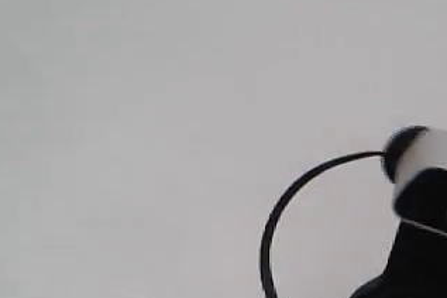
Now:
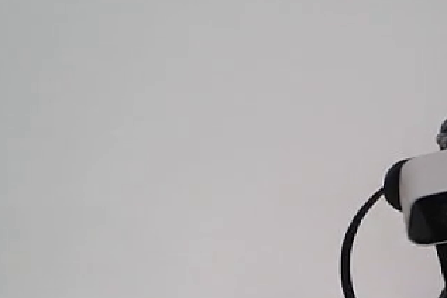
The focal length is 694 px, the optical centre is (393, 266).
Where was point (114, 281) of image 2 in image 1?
[1, 140]
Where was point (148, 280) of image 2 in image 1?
[39, 154]
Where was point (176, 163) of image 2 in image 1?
[122, 50]
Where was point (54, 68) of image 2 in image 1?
out of view
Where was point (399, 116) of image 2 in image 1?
[362, 106]
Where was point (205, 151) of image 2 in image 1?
[156, 52]
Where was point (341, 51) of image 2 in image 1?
[334, 20]
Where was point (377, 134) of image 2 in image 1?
[334, 113]
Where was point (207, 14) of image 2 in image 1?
out of view
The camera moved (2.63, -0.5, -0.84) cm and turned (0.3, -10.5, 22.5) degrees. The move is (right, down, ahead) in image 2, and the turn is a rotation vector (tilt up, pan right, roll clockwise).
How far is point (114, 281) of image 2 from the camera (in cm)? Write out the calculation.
In image 1: (1, 140)
Lens distortion: too large to triangulate
Depth ≈ 68.2 cm
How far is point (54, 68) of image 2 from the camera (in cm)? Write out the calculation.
In image 1: out of view, so can't triangulate
Depth ≈ 59.8 cm
